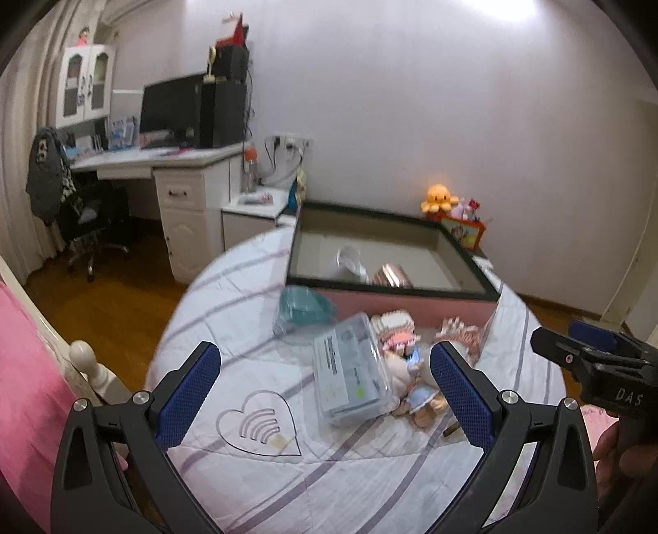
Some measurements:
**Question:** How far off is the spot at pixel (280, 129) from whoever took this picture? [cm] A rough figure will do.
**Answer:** I'd say 129 cm.

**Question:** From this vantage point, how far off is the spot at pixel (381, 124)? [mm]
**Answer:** Roughly 1198 mm from the viewpoint.

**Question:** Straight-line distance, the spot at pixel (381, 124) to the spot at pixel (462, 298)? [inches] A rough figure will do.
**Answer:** They're about 49 in apart.

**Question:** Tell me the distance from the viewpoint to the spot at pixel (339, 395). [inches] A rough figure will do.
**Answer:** Its depth is about 7 in.

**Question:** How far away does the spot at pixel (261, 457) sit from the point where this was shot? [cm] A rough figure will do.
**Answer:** The spot at pixel (261, 457) sits about 15 cm away.

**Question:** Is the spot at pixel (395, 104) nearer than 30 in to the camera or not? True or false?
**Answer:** false

